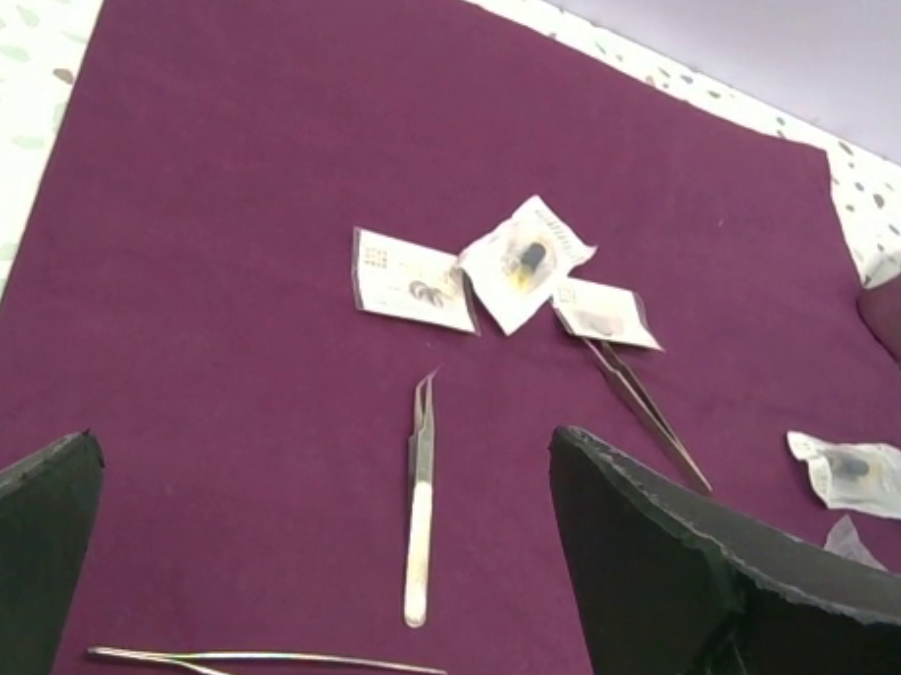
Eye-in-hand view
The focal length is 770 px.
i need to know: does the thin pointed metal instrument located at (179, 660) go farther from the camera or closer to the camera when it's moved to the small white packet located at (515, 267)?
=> farther
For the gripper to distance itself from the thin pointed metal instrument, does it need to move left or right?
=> right
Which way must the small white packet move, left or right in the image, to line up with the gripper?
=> left
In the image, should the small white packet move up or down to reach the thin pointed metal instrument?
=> down
